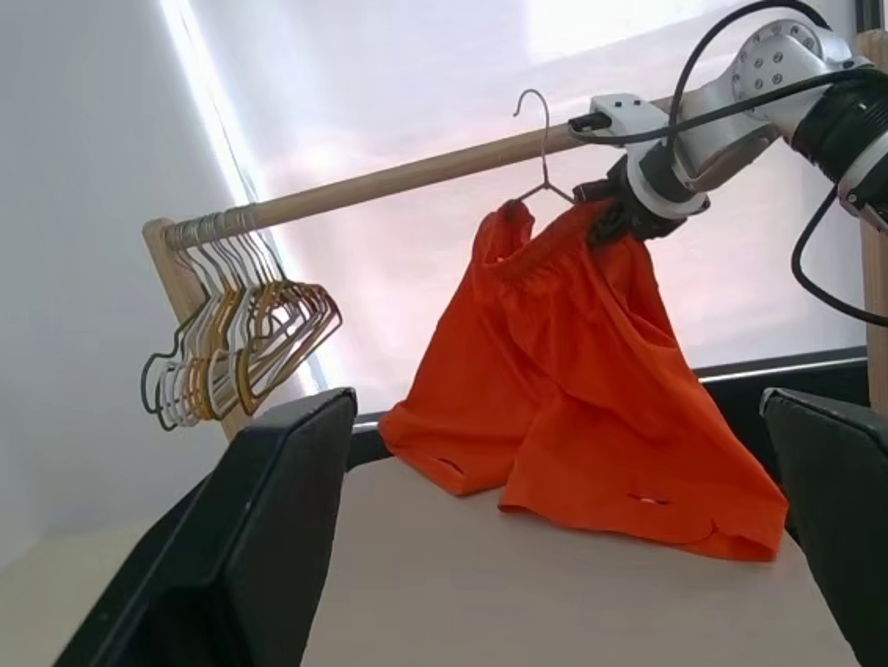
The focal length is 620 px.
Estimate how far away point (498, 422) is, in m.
0.66
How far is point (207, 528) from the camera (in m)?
0.07
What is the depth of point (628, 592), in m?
0.42
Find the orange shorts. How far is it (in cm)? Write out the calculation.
Location: (584, 368)
Opposite edges: (568, 526), (645, 245)
Size in pixels = sqrt((645 - 568)^2 + (526 - 245)^2) = 291 px
Physical size ≈ 25.1 cm
Depth = focal length * physical size / size in pixels = 620 * 25.1 / 291 = 53.5 cm
